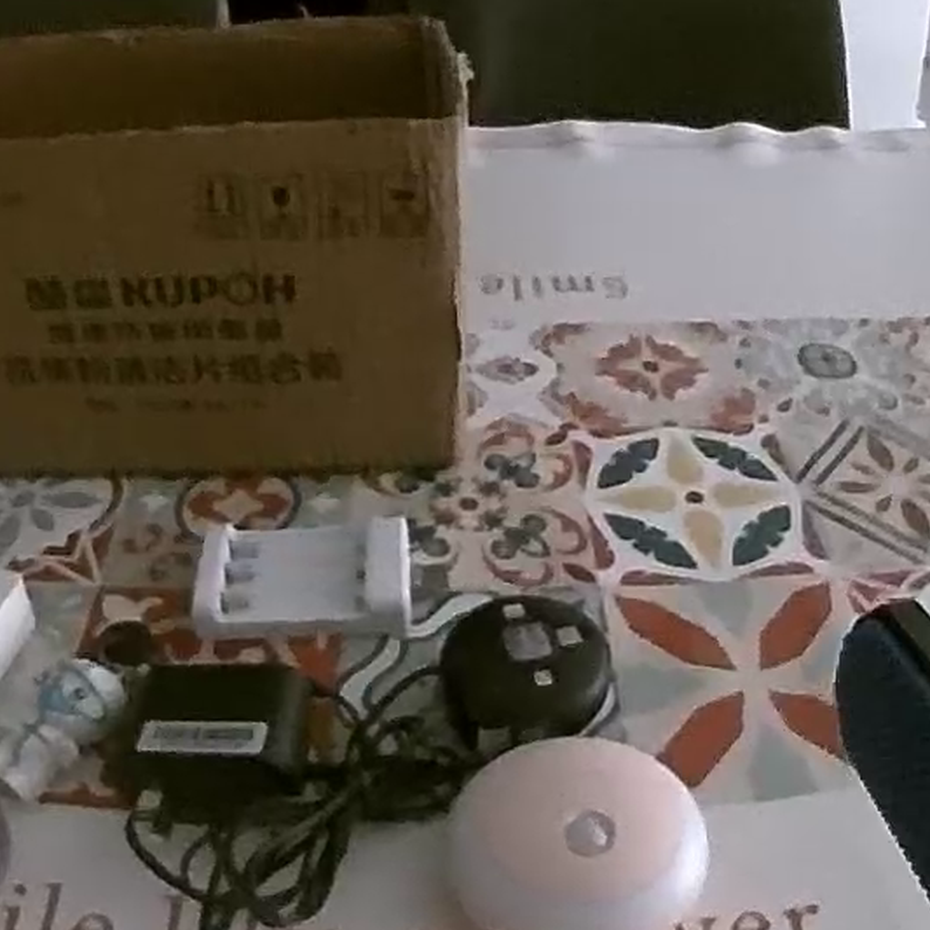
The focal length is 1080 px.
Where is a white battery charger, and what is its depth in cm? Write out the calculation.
Position in the image: (302, 574)
Edge pixels: (194, 577), (412, 574)
Span in the image = sqrt((412 - 194)^2 + (577 - 574)^2) = 218 px
Actual span: about 7.5 cm
Distance from the camera = focal length * actual span / span in the image = 1080 * 7.5 / 218 = 37.2 cm
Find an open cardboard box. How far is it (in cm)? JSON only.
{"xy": [178, 266], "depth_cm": 37.5}
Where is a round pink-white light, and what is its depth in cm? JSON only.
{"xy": [580, 854], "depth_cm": 24.1}
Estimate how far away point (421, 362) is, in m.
0.396
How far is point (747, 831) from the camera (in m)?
0.275
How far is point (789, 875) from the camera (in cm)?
26.0
